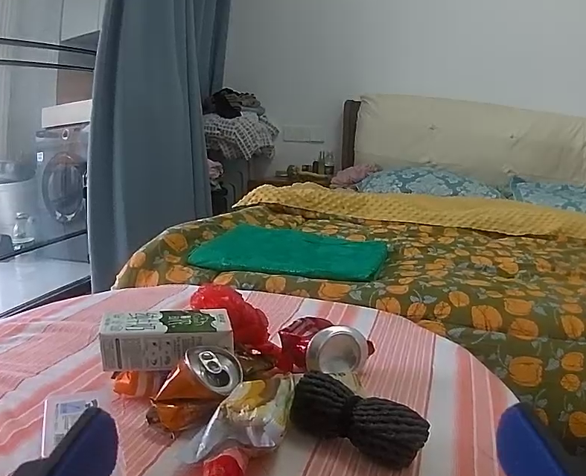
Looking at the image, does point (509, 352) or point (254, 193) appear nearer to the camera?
point (509, 352)

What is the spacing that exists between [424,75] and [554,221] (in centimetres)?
150.5

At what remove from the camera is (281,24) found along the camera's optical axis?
268.6 centimetres

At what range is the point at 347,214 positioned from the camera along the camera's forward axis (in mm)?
1337

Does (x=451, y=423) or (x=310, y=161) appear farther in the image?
(x=310, y=161)

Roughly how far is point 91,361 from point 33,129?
2.793 m

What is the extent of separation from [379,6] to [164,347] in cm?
262.4

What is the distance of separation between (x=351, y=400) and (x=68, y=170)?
2611 mm

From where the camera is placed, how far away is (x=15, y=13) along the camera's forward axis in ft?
8.888

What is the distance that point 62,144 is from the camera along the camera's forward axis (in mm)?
2504

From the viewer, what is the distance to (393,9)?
2.428 m

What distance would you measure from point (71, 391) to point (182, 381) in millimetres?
143

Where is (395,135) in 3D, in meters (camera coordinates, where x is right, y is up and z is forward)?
(0.551, 0.565, 2.410)

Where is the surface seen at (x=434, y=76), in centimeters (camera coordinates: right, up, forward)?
(79.3, 93.7, 242.1)

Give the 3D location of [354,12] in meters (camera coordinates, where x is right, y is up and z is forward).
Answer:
(0.360, 1.371, 2.517)

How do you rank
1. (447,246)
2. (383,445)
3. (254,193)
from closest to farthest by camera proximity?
(383,445)
(447,246)
(254,193)

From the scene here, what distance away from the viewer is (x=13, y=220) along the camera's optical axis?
8.792ft

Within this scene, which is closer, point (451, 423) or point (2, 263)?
point (451, 423)

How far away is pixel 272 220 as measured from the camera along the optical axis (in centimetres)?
120.9

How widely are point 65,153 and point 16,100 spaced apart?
72.1 centimetres

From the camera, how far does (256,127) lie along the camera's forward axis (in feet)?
8.496

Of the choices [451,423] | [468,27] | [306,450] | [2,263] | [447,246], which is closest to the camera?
[306,450]

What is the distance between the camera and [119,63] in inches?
70.96
